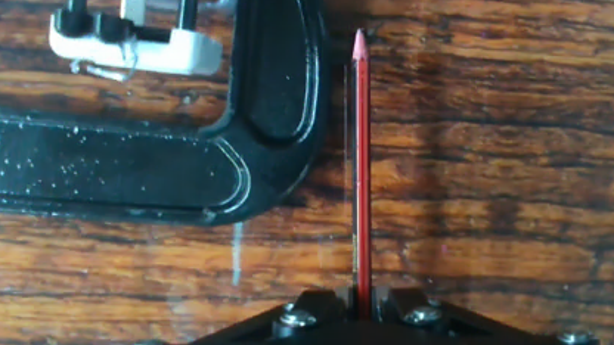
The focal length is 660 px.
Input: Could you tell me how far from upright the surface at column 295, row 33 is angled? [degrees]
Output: 84
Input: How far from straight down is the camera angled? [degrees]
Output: 8
